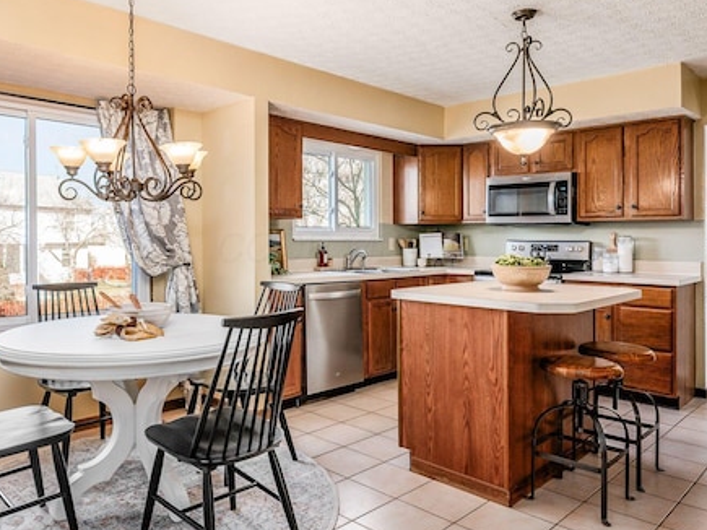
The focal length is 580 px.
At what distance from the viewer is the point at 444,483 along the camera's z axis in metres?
2.94

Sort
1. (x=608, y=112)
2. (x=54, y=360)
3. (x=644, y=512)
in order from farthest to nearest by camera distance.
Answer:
(x=608, y=112)
(x=644, y=512)
(x=54, y=360)

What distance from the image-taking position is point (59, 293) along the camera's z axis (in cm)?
350

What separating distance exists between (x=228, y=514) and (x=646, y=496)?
76.4 inches

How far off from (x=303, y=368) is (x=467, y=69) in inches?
99.8

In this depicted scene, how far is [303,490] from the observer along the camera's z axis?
9.18ft

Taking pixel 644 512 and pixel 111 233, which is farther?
pixel 111 233

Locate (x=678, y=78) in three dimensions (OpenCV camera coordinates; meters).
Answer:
(2.30, -1.33, 4.20)

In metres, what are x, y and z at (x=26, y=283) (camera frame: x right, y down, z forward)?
(-2.07, 0.12, 3.54)

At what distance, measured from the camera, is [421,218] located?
5784 millimetres

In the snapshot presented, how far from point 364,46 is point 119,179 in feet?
6.13

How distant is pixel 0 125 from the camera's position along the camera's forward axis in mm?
3402

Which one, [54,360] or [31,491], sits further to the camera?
[31,491]

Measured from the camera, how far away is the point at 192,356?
2.29 m

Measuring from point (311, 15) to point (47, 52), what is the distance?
1428 mm

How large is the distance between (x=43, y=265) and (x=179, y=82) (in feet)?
4.84

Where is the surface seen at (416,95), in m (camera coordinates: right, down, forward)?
(0.55, -1.49, 5.05)

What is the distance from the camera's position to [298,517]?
8.30 feet

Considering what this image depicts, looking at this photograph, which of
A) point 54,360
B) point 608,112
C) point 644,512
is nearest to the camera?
point 54,360

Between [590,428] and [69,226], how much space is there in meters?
3.57

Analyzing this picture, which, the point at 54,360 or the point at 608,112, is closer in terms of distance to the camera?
the point at 54,360

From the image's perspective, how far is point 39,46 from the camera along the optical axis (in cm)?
281

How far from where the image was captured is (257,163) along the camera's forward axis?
155 inches
